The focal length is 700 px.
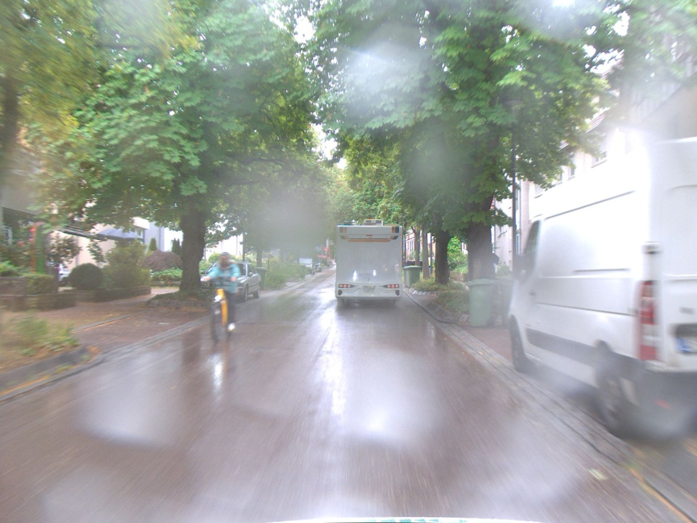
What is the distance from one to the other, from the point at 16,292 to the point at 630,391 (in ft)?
54.1

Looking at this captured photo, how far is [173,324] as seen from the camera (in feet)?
56.6

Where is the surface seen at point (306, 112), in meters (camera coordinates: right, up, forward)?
(-1.30, 4.49, 22.29)

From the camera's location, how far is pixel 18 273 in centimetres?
1968

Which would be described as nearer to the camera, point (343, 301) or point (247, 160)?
point (343, 301)

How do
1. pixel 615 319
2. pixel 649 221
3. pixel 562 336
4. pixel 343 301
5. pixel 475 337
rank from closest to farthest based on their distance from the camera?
pixel 649 221
pixel 615 319
pixel 562 336
pixel 475 337
pixel 343 301

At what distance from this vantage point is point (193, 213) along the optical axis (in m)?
22.9

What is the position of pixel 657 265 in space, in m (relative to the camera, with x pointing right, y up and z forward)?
(2.47, -0.03, 5.53)

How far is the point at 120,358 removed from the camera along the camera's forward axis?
11595 mm

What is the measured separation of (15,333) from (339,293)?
510 inches

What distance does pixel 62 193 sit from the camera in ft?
58.6

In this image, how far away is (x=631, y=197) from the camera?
600cm

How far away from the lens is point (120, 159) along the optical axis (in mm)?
17368

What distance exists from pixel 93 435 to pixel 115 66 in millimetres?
5162

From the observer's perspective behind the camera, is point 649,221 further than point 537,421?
No

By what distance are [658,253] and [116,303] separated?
2020cm

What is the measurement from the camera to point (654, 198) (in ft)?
18.3

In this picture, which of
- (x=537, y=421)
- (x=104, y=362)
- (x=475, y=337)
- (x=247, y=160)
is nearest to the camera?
(x=537, y=421)

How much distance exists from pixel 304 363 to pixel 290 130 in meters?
16.4

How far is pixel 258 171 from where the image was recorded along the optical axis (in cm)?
2881

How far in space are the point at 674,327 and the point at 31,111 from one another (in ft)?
40.6

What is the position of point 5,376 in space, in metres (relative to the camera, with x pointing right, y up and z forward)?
(-4.10, -1.31, 8.62)

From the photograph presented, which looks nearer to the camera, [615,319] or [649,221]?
[649,221]
